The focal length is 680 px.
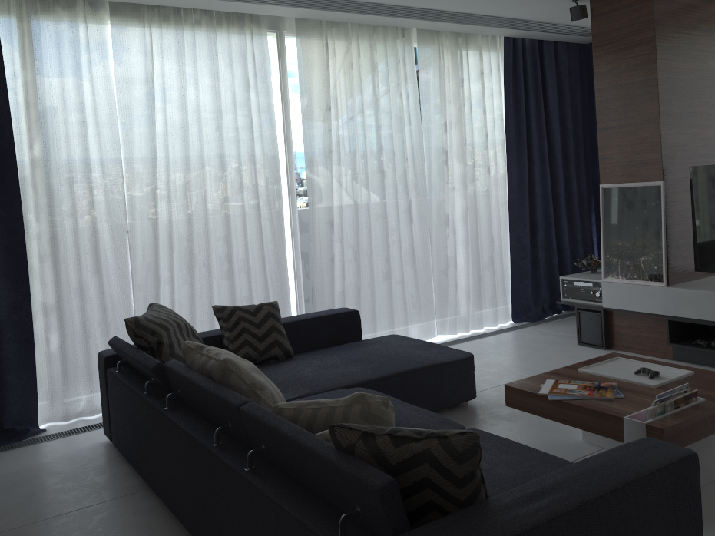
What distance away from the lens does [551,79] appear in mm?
6208

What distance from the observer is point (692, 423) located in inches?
103

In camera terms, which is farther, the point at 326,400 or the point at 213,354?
the point at 213,354

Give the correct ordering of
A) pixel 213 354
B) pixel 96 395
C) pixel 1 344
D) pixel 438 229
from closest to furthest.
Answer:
pixel 213 354 < pixel 1 344 < pixel 96 395 < pixel 438 229

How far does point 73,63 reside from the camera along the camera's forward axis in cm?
404

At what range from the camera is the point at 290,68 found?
5043 mm

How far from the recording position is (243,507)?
2.15 meters

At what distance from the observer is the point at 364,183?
5201 millimetres

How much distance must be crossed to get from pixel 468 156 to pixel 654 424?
357 centimetres

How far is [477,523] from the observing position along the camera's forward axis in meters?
1.59

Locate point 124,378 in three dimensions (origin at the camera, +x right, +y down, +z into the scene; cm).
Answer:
(-115, 54, 338)

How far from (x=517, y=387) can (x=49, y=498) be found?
216cm

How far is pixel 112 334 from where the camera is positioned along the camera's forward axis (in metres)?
4.29

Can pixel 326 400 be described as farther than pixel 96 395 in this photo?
No

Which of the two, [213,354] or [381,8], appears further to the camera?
[381,8]

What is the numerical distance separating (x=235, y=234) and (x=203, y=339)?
1025 millimetres

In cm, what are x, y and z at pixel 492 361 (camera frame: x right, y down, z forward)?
(97, 66, 492)

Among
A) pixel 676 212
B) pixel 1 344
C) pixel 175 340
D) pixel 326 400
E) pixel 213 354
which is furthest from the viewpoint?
pixel 676 212

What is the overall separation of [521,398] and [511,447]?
0.59m

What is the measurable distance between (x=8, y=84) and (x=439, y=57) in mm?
3220

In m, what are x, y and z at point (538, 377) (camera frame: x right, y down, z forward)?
(0.86, 0.51, 3.26)

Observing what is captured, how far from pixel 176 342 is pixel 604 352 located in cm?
309

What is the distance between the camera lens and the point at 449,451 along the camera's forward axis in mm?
1654
